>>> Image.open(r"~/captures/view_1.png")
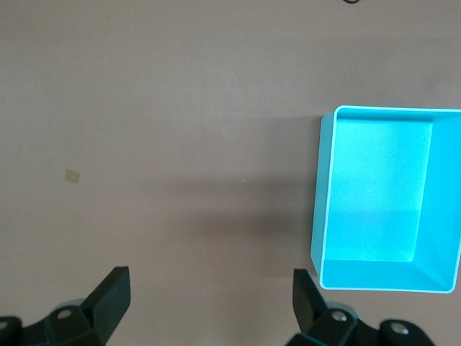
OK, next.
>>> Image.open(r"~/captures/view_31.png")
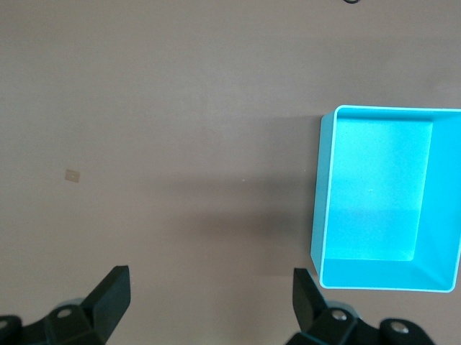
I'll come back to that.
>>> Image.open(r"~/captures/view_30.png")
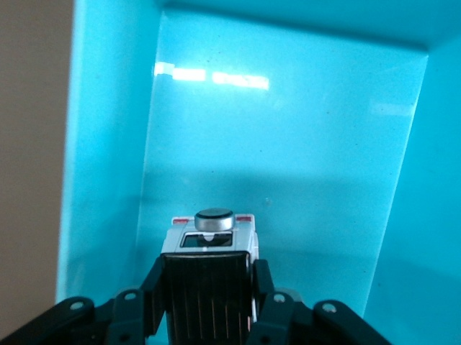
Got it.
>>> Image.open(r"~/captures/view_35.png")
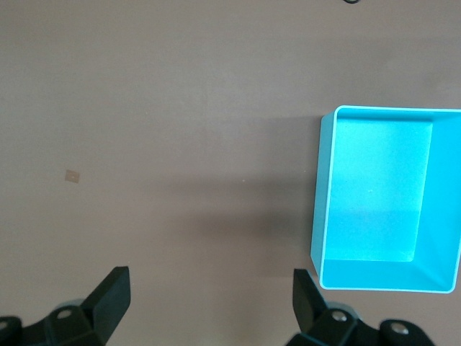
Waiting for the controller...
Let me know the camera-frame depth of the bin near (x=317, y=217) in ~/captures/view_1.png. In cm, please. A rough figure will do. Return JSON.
{"result_cm": 54}

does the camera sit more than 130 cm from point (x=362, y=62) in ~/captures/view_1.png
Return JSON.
{"result": false}

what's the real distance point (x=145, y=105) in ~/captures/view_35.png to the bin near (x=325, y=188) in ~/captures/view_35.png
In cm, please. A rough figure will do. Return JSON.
{"result_cm": 38}

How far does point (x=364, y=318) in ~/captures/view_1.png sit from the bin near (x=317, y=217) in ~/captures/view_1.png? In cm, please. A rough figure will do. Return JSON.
{"result_cm": 27}

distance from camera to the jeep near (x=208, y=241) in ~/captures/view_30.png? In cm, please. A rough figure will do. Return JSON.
{"result_cm": 15}

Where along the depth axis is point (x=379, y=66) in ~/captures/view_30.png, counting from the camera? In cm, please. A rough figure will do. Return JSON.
{"result_cm": 23}

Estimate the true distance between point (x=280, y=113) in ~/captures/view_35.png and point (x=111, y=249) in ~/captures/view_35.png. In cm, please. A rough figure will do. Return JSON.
{"result_cm": 45}

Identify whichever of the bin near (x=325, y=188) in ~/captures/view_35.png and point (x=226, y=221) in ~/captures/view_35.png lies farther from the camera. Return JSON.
{"result": "point (x=226, y=221) in ~/captures/view_35.png"}

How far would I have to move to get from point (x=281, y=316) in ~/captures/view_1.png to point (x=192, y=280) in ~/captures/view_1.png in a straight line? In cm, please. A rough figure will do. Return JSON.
{"result_cm": 21}

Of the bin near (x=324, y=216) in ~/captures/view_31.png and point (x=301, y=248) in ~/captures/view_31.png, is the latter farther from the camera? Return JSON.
{"result": true}

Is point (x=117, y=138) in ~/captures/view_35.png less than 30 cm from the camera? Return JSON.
{"result": false}

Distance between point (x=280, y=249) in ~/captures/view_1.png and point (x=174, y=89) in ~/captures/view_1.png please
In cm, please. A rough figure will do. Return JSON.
{"result_cm": 39}

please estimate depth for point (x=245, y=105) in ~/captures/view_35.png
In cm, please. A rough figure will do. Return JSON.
{"result_cm": 55}

